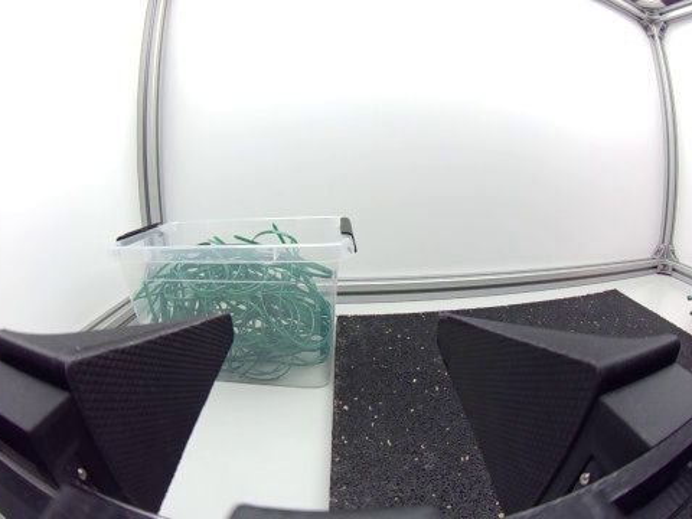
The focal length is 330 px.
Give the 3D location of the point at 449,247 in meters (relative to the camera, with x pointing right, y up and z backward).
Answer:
(0.209, 0.023, -0.640)

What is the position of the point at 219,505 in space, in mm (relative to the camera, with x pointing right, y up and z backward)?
(-97, -200, -193)

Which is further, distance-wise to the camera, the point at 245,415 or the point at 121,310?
the point at 121,310

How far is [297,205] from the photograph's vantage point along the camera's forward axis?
0.614m

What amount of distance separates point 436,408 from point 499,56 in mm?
657

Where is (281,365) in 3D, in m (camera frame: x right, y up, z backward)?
(-0.071, -0.121, -0.351)

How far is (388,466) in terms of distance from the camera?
0.233 meters

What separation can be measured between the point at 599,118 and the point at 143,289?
956mm

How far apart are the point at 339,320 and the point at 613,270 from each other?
696mm

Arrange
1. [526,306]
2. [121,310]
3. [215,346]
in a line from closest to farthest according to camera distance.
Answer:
1. [215,346]
2. [121,310]
3. [526,306]

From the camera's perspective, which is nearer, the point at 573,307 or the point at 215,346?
the point at 215,346

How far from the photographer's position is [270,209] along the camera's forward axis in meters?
0.615

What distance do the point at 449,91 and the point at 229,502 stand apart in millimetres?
699

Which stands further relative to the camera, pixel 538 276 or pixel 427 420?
pixel 538 276

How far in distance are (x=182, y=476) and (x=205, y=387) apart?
0.741 ft

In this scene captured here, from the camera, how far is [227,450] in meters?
0.255

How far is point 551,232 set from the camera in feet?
2.087

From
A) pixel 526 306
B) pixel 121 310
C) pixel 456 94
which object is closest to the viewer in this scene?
pixel 121 310

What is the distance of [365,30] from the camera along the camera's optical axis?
52.2cm

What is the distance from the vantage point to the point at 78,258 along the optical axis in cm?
37.6

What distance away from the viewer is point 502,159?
59.3 cm

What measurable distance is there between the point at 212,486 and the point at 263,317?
180 mm

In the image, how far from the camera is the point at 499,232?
634 mm
